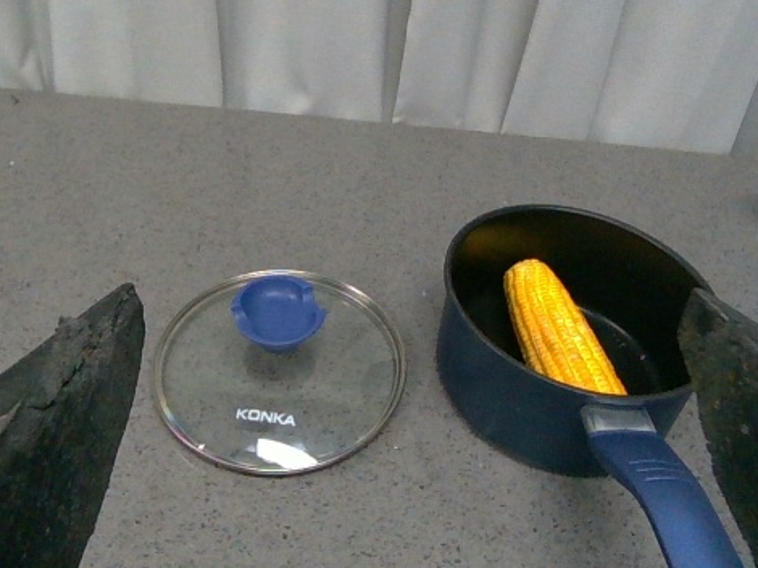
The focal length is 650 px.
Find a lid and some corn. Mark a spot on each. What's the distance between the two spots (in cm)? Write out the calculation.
Lid: at (279, 371), depth ~ 43.1 cm
Corn: at (560, 329), depth ~ 39.8 cm
Gap in the image plane ~ 18.1 cm
Depth gap = 43.1 - 39.8 = 3.3 cm
Distance = sqrt(gap in the image plane**2 + depth gap**2) = sqrt(18.1**2 + 3.3**2) = 18.4 cm
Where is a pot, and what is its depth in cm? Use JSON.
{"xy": [544, 415], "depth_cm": 35.1}
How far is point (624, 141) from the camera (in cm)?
74.1
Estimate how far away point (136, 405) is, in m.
0.41
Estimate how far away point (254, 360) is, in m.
0.44
